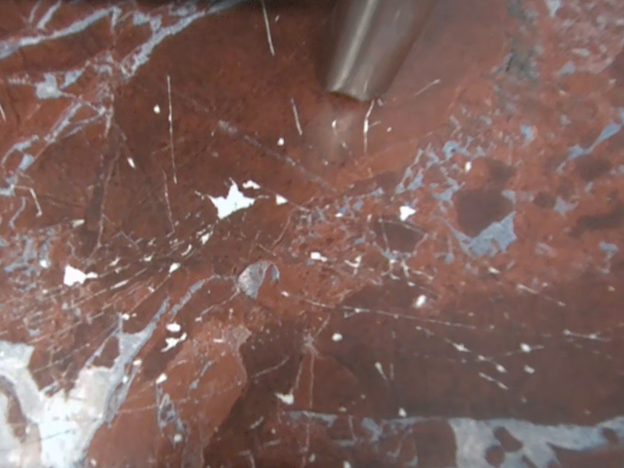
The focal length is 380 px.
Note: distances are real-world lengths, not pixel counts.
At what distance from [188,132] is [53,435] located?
90 millimetres

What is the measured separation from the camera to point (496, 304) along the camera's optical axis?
0.395ft

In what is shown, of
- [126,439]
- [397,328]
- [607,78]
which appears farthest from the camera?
[607,78]

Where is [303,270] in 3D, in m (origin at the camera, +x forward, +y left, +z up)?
(0.112, 0.003, -0.010)

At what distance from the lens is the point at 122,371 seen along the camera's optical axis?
9.4cm

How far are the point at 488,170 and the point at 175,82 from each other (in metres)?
0.100

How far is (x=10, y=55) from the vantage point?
0.115m

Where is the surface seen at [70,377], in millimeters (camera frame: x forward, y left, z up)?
(90, 65, -36)

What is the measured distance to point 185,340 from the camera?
0.100 meters

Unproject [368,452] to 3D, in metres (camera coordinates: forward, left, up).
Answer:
(0.101, -0.014, -0.054)

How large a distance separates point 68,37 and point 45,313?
0.086 m

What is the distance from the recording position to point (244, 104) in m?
0.125

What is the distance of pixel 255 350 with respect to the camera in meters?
0.103

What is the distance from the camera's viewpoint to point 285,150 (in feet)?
0.403

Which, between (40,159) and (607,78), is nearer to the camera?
(40,159)

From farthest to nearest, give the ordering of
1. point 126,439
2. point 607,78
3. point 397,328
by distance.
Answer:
point 607,78 → point 397,328 → point 126,439

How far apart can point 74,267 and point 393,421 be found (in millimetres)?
97

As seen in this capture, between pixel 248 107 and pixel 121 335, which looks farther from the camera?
pixel 248 107

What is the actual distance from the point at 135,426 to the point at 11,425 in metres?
0.034

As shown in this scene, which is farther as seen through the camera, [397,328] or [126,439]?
[397,328]

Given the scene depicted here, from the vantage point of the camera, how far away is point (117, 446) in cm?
8.8

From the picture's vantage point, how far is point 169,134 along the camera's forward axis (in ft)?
0.383

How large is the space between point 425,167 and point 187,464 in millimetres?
106
